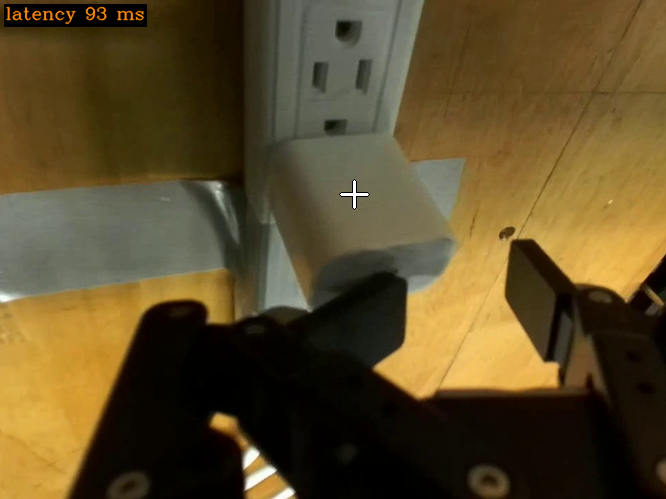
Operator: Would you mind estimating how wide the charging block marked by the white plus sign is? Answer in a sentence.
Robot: The charging block marked by the white plus sign measures 1.8 inches across.
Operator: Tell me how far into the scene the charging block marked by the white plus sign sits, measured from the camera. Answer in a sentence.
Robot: The image puts the charging block marked by the white plus sign at a depth of 5.4 inches.
